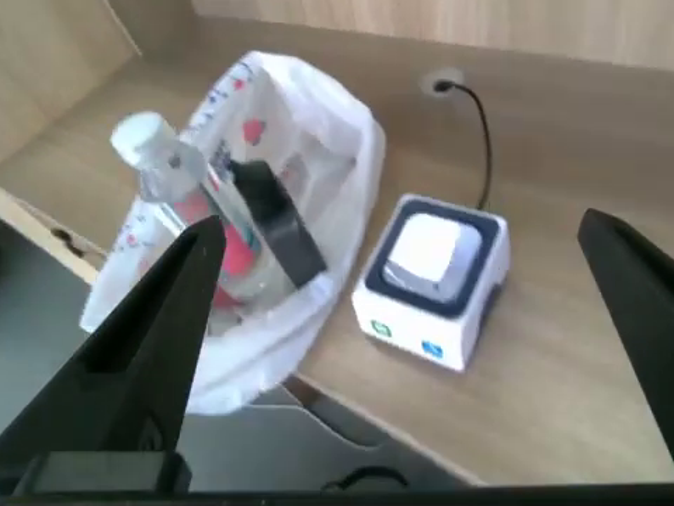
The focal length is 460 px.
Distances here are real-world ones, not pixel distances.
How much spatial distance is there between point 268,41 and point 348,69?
7.62 inches

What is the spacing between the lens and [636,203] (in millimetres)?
403

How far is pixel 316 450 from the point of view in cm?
104.0

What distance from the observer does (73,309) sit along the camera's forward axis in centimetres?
156.2

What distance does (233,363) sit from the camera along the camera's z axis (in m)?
0.372

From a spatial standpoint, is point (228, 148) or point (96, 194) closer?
point (228, 148)

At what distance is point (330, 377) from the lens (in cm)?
37.8

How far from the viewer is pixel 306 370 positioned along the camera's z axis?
38.7 centimetres

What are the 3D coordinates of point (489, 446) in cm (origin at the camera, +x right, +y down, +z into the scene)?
(10.7, 13.5, 31.6)

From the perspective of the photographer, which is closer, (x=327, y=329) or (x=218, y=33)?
(x=327, y=329)

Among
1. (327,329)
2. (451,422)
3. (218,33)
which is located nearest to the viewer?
(451,422)

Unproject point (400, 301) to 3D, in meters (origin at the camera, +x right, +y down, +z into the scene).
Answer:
(0.046, 0.034, 0.327)

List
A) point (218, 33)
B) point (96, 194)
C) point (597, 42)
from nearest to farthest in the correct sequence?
1. point (597, 42)
2. point (96, 194)
3. point (218, 33)

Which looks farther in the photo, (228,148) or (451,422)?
(228,148)

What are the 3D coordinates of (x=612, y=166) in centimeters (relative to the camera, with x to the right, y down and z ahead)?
(27.3, -8.6, 43.6)

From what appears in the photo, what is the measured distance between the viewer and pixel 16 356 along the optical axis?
1.501 meters

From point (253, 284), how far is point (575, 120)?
1.266 ft

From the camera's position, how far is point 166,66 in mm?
812

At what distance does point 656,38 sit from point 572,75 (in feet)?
0.305

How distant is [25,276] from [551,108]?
186.1 cm

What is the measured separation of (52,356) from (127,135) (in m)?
1.412

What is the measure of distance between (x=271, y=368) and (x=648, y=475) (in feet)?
0.896

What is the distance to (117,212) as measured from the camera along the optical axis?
584mm
